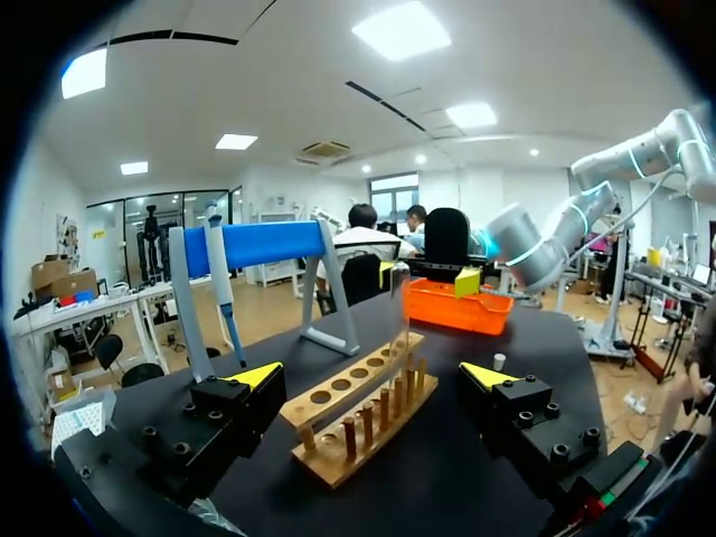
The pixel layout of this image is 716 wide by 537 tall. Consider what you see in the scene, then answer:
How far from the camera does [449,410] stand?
29.3 cm

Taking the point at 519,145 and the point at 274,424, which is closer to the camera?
the point at 274,424

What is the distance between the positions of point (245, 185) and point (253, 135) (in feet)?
5.503

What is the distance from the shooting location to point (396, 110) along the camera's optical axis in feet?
8.271

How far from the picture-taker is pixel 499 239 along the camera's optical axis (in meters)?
0.432

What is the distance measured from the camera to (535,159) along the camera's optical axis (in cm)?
341.0

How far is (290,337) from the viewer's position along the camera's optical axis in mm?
546

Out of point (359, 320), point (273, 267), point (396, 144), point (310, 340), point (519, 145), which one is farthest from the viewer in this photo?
point (273, 267)

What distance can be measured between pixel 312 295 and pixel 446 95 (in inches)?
113.47

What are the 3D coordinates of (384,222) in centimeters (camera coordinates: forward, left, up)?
(582.7, -35.9, 145.5)

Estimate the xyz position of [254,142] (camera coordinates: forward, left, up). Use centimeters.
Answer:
(310.6, 190.4, 227.3)

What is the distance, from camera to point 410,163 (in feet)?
16.027

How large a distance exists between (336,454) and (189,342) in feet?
0.737

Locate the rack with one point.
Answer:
(358,408)

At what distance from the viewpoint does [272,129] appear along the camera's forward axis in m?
2.762

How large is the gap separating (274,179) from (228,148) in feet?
5.048

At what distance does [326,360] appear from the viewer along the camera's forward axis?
446mm

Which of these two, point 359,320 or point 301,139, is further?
point 301,139
